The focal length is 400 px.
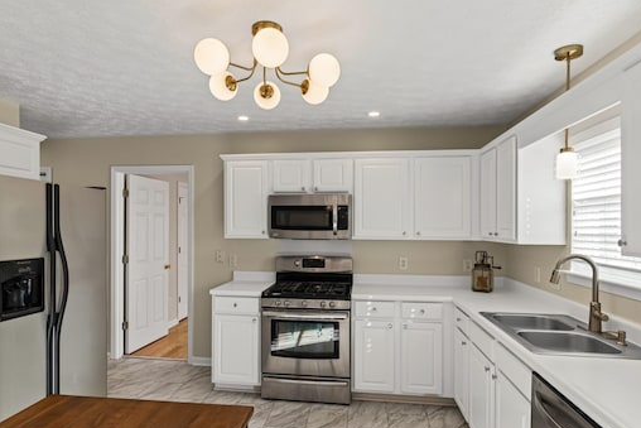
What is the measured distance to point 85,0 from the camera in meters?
1.75

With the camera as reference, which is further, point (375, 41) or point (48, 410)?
point (375, 41)

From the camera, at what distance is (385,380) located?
3.29 m

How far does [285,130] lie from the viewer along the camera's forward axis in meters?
4.08

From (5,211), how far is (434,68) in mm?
2557

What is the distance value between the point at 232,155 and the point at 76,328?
1.95 meters

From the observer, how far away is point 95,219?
282cm

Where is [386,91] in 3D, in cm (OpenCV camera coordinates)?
(47, -87, 288)

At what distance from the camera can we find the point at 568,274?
2.61m

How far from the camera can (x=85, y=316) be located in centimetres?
271

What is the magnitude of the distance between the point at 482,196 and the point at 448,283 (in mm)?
920

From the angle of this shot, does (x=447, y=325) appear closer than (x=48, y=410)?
No

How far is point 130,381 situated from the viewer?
12.3ft

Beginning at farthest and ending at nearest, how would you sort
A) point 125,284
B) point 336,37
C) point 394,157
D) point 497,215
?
point 125,284
point 394,157
point 497,215
point 336,37

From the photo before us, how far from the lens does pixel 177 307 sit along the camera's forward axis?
5898mm

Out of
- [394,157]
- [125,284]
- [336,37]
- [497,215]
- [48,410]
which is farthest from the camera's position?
[125,284]

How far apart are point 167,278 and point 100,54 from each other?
3.66 metres

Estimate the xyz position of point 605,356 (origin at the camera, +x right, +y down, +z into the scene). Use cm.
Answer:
(125, 63, 173)

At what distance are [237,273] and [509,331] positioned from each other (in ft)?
8.95

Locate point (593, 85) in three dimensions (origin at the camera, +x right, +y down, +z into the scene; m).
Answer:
(1.15, -0.54, 1.70)

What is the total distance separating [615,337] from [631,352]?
0.64ft

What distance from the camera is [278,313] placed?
11.0ft

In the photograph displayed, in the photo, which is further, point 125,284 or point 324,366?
point 125,284
